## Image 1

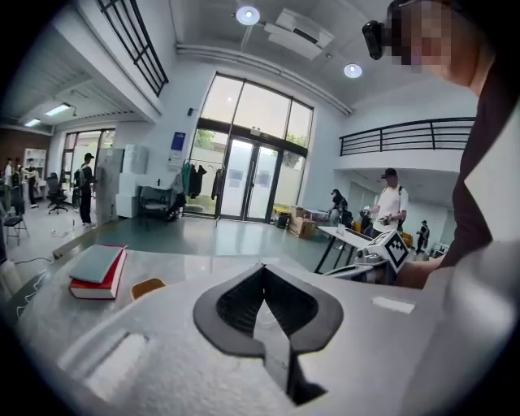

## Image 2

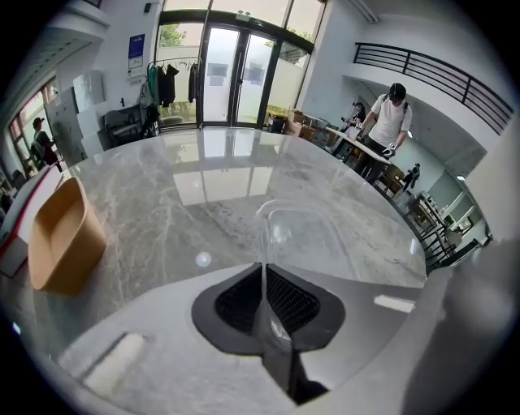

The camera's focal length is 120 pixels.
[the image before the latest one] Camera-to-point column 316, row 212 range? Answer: Approximately 3.7 metres.
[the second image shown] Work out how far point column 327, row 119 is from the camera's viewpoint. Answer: Maybe 3.2 metres.
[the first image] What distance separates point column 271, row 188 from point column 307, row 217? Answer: Around 1.5 metres.
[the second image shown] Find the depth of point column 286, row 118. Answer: Roughly 2.9 metres from the viewpoint.
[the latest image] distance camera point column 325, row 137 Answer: Around 3.2 metres.
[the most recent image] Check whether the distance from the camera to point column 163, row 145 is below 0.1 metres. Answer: no
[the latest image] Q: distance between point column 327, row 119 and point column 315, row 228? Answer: Best guess: 4.6 metres.
